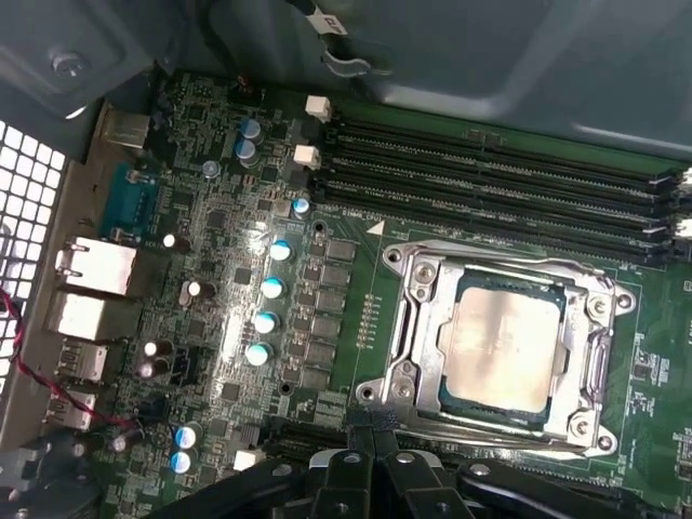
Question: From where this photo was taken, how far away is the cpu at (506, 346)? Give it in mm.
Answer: About 165 millimeters from the camera.

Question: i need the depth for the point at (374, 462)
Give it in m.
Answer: Somewhere near 0.12 meters.

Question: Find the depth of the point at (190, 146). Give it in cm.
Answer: Depth: 18 centimeters.

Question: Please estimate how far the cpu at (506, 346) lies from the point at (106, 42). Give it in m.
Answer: Around 0.17 meters, point to point.

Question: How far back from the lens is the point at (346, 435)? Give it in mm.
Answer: Around 165 millimeters.

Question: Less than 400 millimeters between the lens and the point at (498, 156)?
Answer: yes

